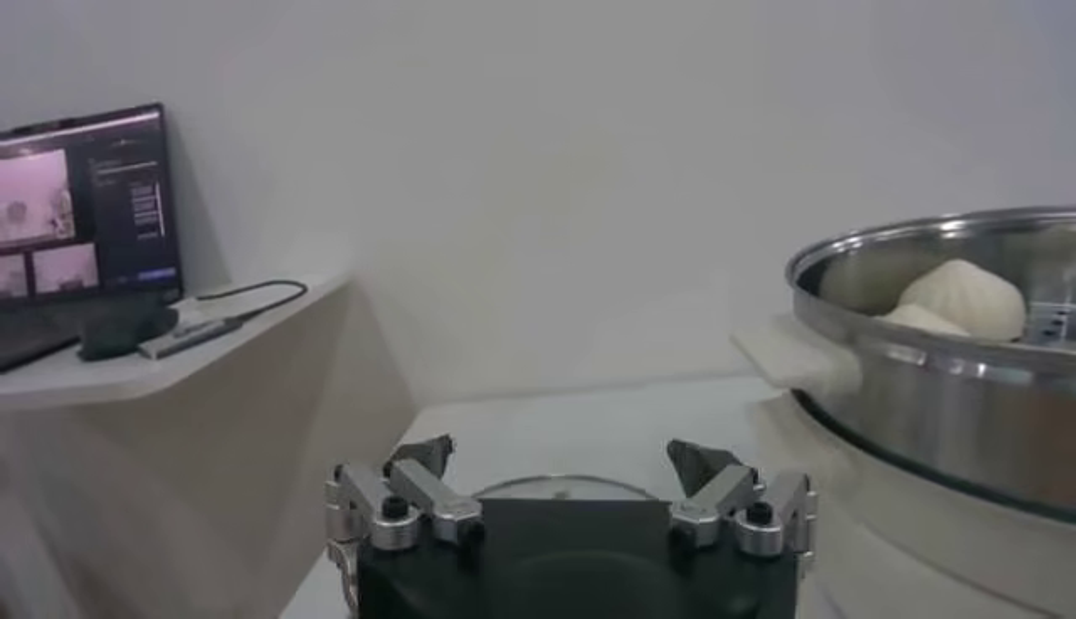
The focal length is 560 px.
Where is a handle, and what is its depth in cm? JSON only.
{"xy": [797, 360], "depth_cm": 29.4}
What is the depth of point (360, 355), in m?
0.79
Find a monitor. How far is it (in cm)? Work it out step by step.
Position in the image: (88, 217)
Endpoints: (82, 118), (91, 294)
Size in the image = sqrt((91 - 82)^2 + (294 - 118)^2) = 176 px
Real size ≈ 24.0 cm
Depth = focal length * real size / size in the image = 560 * 24.0 / 176 = 76.4 cm
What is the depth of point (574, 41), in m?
0.64
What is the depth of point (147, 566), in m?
0.96
